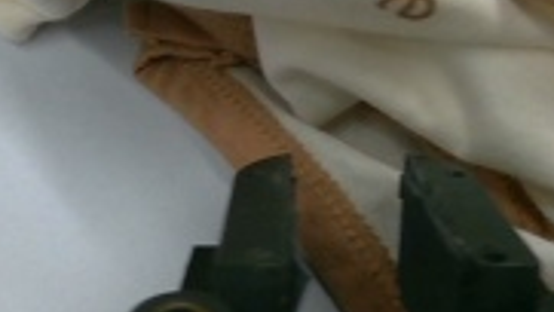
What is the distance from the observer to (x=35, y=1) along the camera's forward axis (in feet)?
0.381

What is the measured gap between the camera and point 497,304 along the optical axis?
7.2 cm

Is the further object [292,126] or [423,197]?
[292,126]

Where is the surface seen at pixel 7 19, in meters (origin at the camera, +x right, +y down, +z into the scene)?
(-0.051, -0.026, 0.127)

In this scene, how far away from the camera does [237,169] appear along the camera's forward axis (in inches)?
3.63

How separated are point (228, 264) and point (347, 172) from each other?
35 millimetres

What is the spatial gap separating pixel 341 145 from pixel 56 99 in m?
0.057

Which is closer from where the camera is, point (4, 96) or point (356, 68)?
point (356, 68)

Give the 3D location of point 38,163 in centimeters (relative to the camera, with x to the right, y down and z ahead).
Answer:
(-4.3, 0.1, 12.1)

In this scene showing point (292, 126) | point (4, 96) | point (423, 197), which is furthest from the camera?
point (4, 96)

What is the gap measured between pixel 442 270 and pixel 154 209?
0.188ft

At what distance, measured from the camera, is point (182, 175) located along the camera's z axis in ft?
0.373

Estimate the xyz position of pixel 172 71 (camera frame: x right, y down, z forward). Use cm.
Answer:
(-1.7, -1.4, 11.1)

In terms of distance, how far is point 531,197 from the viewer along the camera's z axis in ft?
0.341

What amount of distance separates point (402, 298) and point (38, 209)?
66 mm

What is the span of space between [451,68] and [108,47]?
6.0cm

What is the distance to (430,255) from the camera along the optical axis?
8.1cm

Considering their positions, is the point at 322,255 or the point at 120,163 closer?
the point at 322,255

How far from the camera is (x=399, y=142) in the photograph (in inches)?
4.52

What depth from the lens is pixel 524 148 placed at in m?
0.096

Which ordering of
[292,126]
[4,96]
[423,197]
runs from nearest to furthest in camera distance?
[423,197]
[292,126]
[4,96]

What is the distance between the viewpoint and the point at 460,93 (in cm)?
9.9
